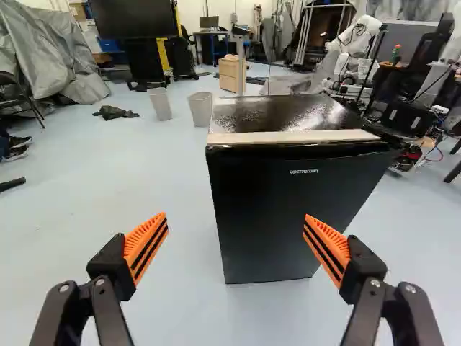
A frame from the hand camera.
[request] Quick one: is the small fridge under 0.8 m wide? Write 1 for yes and 0 for no.
[reply] 1
[request] Camera-to-small fridge range?
[reply] 0.52 m.
[request] Please, the length of the small fridge?
[reply] 0.84 m.
[request] So how far away from us is the wooden cabinet in this picture?
[reply] 3.19 m.
